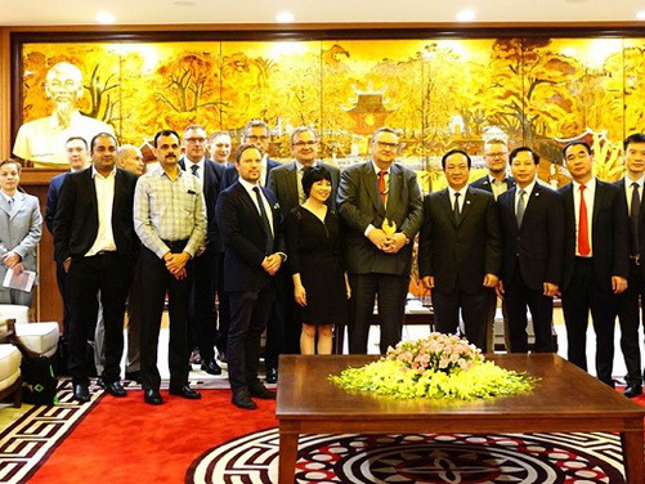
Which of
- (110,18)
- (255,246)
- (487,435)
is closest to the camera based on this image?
(487,435)

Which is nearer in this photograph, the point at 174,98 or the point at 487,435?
the point at 487,435

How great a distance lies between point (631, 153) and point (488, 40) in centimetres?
470

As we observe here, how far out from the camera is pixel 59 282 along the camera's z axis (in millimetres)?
6555

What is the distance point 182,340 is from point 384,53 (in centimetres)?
541

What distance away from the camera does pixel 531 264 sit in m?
5.41

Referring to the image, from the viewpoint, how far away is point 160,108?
9920 mm

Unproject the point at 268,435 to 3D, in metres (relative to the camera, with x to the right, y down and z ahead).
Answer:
(-0.30, 1.06, 4.54)

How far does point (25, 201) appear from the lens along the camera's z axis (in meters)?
6.85

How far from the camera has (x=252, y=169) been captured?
5.29 m

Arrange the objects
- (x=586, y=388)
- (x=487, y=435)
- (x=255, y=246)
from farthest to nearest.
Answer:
(x=255, y=246) → (x=487, y=435) → (x=586, y=388)

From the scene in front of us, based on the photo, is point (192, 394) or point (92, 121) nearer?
point (192, 394)

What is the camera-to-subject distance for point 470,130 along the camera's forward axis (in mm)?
9792

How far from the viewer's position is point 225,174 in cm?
622

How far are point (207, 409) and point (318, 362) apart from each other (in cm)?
108

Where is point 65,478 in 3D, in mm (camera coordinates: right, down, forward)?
(-1168, 1073, 3800)

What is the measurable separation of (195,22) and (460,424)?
24.5 feet

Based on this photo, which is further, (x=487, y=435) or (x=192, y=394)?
(x=192, y=394)

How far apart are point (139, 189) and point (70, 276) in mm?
803

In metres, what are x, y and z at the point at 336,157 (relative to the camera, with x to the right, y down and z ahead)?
(0.17, -1.01, 9.85)

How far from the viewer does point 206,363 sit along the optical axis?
6447mm

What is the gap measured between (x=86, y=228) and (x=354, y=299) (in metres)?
1.85

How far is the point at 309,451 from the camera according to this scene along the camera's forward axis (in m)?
4.17
